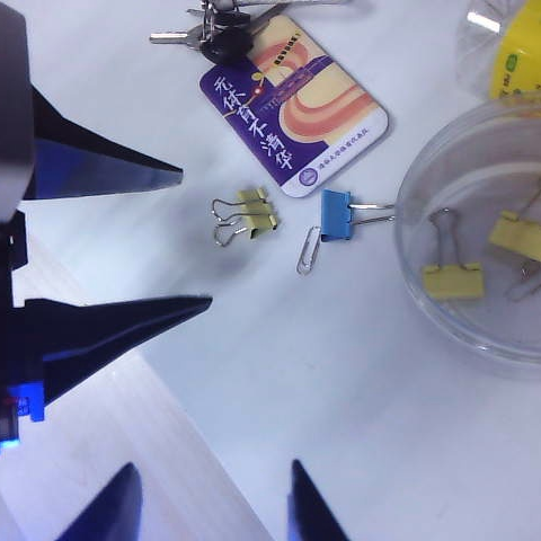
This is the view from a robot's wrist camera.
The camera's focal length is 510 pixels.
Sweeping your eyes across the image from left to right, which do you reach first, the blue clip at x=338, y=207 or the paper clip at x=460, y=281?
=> the blue clip
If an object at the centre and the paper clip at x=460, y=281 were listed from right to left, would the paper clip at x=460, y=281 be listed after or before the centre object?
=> before
